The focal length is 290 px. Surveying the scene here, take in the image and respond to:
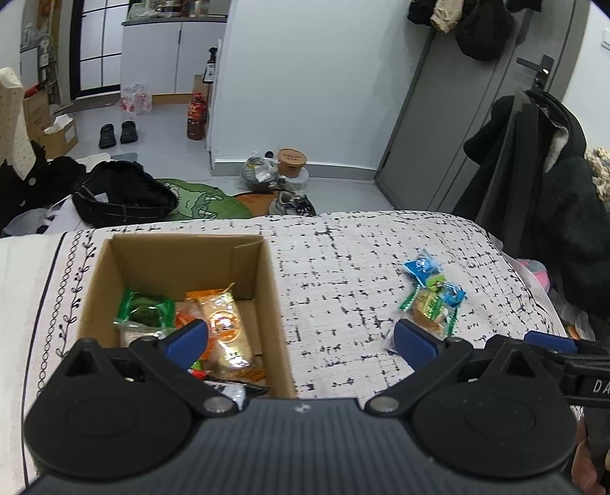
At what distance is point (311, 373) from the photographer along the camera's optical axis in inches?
10.88

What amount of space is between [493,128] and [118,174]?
119.8cm

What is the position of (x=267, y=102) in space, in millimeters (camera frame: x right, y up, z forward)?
(-155, 684, 1147)

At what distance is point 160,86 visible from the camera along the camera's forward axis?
1802mm

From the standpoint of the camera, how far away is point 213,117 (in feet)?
3.79

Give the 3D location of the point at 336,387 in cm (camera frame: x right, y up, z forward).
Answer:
(3.5, -13.8, 26.8)

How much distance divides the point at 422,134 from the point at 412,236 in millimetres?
1040

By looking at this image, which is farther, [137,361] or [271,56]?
[271,56]

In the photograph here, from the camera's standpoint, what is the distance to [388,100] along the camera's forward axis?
1.26m

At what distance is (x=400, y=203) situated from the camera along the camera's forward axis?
1432 millimetres

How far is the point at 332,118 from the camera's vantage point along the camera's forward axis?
50.45 inches

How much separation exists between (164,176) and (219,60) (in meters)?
0.61

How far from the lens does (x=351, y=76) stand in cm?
112.8

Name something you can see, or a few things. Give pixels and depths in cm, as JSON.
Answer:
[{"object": "black bag", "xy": [121, 193], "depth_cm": 82.2}, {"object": "black-and-white cover", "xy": [344, 266], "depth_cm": 39.1}, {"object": "orange packet", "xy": [225, 327], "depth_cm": 25.1}, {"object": "open cardboard box", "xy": [183, 262], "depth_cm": 25.6}, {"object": "green packet", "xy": [147, 312], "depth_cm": 24.3}]

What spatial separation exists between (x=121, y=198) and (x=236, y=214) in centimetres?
46.7

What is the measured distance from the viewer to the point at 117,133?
4.745 ft

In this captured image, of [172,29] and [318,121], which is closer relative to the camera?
[318,121]

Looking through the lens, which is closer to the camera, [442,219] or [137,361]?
[137,361]
